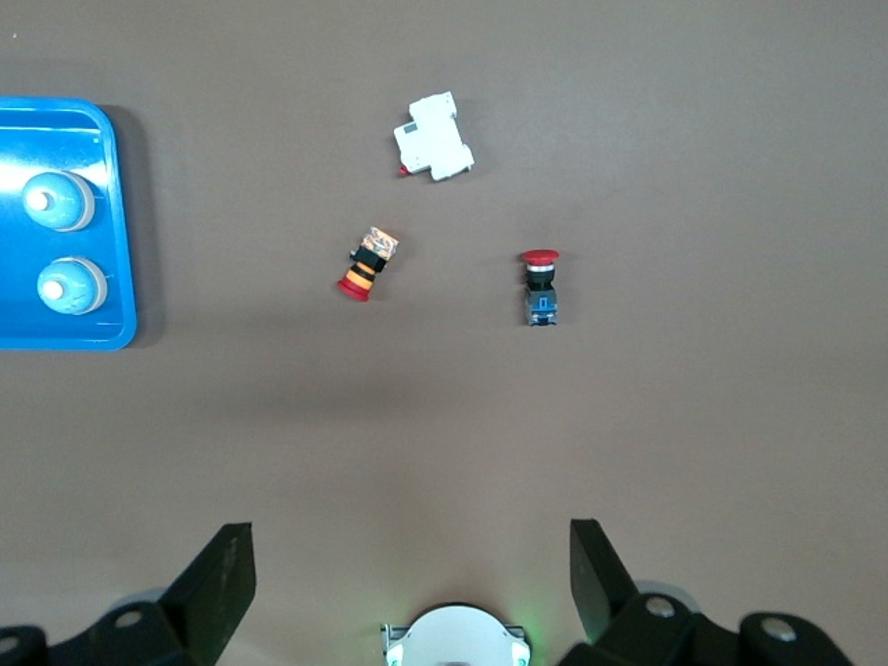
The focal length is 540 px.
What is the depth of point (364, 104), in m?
0.56
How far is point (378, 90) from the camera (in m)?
0.56
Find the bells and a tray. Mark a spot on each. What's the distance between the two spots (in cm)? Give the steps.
Bells: pixel (58, 203), depth ≈ 55.1 cm
Tray: pixel (57, 132), depth ≈ 56.9 cm
Gap in the image plane ≈ 8.2 cm
Depth gap = 56.9 - 55.1 = 1.8 cm
Total distance = √(gap in the image plane² + depth gap²) = √(8.2² + 1.8²) = 8.4 cm
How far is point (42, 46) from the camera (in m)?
0.55
